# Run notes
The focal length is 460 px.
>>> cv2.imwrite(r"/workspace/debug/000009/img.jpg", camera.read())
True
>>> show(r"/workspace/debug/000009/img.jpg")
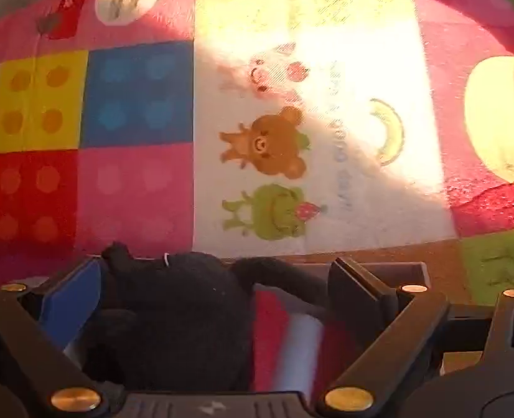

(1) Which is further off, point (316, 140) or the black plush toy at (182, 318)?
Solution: point (316, 140)
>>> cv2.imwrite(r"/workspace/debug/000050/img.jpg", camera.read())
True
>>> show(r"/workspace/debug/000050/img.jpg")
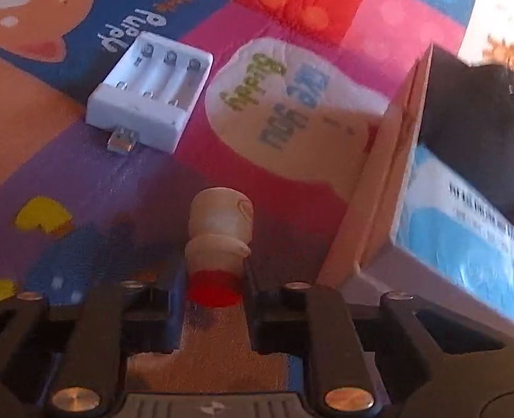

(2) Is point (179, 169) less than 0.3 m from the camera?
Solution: yep
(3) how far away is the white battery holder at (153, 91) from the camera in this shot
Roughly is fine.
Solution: 0.24 m
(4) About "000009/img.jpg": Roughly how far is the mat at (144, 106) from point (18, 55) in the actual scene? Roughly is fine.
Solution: 0.16 m
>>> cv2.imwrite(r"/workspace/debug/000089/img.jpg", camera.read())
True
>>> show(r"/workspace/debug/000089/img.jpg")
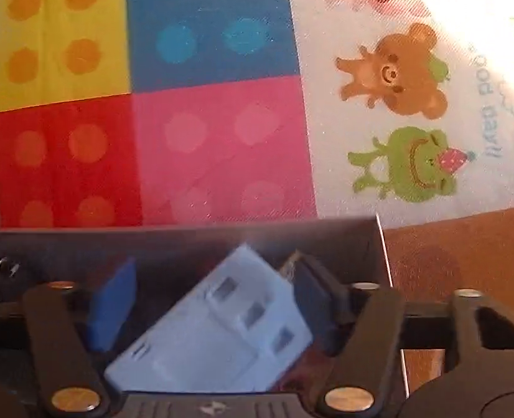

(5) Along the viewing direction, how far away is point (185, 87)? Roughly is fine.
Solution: 0.26 m
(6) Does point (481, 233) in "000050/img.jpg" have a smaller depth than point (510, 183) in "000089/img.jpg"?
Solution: yep
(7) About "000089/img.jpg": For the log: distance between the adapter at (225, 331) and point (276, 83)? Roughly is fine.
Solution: 0.17 m
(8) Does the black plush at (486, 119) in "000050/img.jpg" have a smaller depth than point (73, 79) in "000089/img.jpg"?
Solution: yep
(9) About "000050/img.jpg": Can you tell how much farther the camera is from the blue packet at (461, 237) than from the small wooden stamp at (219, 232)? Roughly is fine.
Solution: 0.05 m
